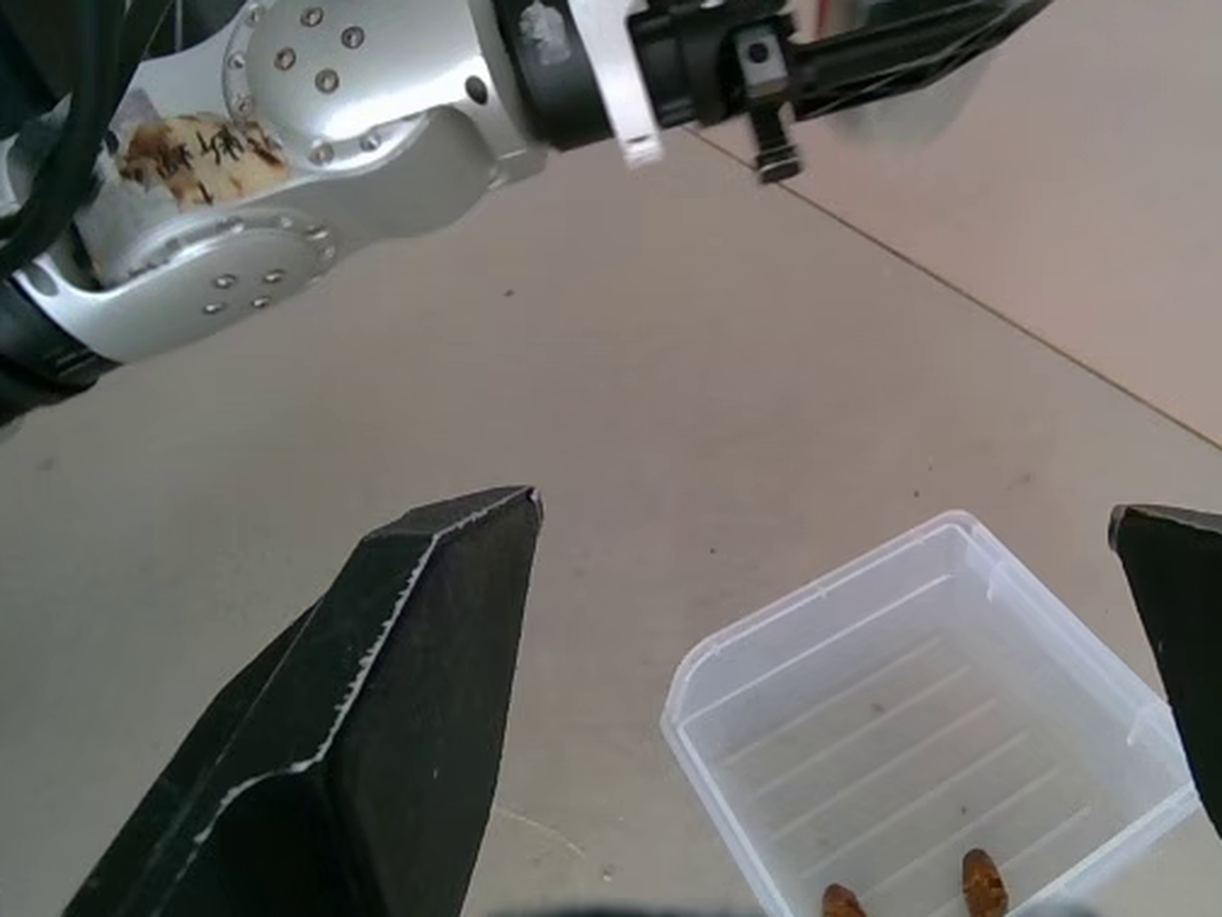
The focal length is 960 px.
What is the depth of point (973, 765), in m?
0.271
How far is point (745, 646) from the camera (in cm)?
29.2
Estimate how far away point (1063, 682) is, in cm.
28.6
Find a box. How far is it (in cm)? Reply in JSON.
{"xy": [917, 712], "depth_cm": 28.4}
